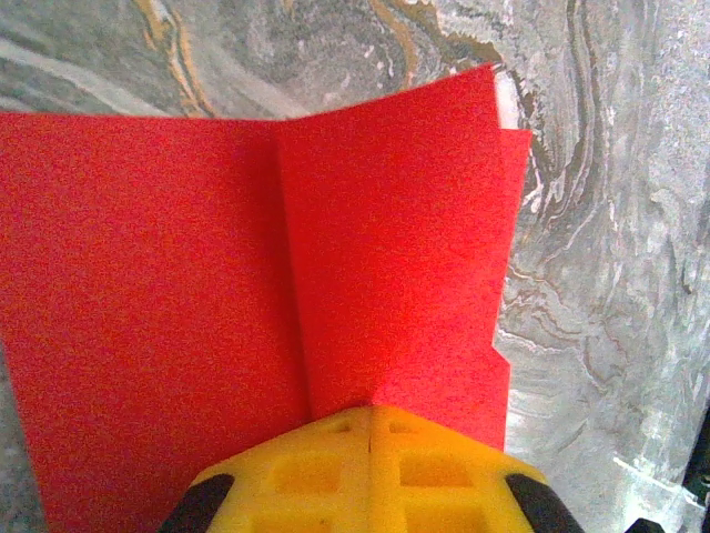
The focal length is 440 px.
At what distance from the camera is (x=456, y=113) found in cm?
7.5

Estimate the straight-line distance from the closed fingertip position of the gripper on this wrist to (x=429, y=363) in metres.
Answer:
0.020

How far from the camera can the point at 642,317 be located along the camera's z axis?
0.662 ft

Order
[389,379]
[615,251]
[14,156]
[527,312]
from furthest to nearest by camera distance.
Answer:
[615,251], [527,312], [389,379], [14,156]

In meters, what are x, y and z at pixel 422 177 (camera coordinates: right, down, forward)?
(0.010, -0.015, 0.074)

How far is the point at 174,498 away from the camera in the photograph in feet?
0.216

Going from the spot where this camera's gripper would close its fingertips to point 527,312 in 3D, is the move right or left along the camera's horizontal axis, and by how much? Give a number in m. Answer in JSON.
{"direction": "right", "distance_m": 0.048}

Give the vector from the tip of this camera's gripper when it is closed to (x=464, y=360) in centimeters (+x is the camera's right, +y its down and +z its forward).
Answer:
(2.3, -1.3, 1.1)

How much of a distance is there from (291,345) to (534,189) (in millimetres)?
77

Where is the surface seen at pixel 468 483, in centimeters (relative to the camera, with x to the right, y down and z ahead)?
(1.6, 3.2, 6.4)

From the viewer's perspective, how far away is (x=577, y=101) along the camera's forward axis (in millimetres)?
114

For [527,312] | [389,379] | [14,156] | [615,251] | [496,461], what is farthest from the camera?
[615,251]

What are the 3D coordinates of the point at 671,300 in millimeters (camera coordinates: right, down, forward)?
(163, 17, 225)

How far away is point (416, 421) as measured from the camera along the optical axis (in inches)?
3.19

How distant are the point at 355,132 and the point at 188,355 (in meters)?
0.040

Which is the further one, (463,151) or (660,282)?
(660,282)

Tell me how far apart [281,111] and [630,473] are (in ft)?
1.046

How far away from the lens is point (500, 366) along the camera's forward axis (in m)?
0.120

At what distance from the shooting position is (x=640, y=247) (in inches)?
6.88

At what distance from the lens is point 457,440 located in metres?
0.074

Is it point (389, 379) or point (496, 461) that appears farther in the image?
point (389, 379)

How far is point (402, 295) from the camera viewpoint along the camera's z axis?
0.267 feet

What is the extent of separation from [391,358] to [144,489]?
0.151 feet

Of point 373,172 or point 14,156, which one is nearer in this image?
point 14,156

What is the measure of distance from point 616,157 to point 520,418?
0.296 ft

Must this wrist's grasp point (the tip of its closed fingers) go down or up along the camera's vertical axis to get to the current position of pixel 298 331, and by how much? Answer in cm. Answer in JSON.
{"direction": "up", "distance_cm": 2.4}

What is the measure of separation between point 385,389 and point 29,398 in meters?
0.058
